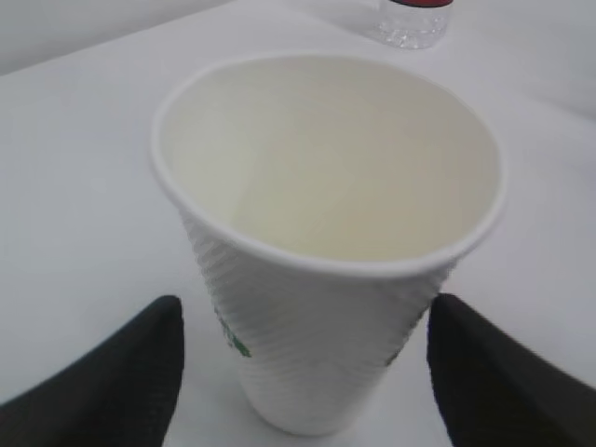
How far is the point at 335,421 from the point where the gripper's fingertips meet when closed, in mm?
56

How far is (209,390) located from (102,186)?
14.5cm

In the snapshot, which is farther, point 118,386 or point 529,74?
point 529,74

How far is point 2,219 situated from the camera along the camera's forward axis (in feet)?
0.81

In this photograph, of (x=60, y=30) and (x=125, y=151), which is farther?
(x=60, y=30)

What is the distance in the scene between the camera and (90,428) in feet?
0.23

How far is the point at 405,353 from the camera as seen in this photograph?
20.1 centimetres

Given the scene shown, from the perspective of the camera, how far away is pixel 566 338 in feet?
0.68

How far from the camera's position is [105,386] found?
0.08 meters

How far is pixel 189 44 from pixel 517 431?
1.325 ft

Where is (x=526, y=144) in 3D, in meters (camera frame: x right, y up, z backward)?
(0.156, 0.044, -0.315)

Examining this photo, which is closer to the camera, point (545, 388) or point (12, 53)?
point (545, 388)

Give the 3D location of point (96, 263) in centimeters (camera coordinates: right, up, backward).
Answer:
(-10.0, -2.7, -22.9)

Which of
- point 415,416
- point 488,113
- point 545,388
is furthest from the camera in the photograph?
point 488,113

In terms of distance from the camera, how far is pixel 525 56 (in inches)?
16.24

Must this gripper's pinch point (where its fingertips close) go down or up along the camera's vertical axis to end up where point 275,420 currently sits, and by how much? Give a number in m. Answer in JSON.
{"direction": "down", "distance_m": 0.044}

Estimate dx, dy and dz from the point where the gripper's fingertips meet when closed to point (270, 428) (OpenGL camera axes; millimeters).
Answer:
(-13, -52, -54)

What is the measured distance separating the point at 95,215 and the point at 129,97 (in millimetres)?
126

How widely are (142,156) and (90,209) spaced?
0.168 ft

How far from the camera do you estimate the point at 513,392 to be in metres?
0.08

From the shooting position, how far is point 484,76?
38.4cm

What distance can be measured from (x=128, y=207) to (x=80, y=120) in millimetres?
100

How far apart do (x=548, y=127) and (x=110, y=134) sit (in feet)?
1.00

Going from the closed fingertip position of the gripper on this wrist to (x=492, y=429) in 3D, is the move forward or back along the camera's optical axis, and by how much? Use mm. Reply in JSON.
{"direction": "back", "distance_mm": 35}

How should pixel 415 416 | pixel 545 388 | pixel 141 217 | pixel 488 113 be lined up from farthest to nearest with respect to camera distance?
pixel 488 113, pixel 141 217, pixel 415 416, pixel 545 388

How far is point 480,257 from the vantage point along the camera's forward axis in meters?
0.24

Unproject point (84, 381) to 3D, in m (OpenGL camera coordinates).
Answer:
(-0.036, -0.029, -0.079)
